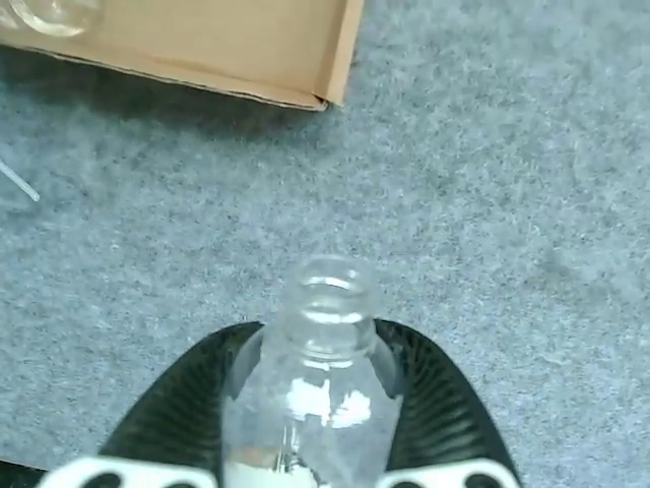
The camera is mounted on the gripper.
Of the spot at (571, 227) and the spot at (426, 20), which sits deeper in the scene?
The spot at (571, 227)
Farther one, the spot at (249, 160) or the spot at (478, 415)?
The spot at (249, 160)
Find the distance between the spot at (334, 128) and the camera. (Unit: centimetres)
Approximately 20.0 cm
